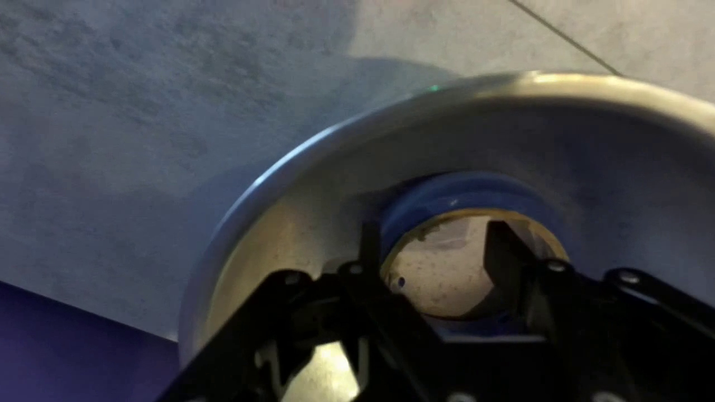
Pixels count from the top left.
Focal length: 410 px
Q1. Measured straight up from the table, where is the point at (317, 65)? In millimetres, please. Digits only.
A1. 0

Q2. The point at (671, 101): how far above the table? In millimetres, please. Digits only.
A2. 77

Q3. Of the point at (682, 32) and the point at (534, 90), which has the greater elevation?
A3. point at (534, 90)

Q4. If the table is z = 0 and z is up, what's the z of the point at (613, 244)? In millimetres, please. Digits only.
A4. 19

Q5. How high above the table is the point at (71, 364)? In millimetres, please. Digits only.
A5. 17

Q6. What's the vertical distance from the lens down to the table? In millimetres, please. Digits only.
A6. 165

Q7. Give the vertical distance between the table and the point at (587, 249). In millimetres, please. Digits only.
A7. 15

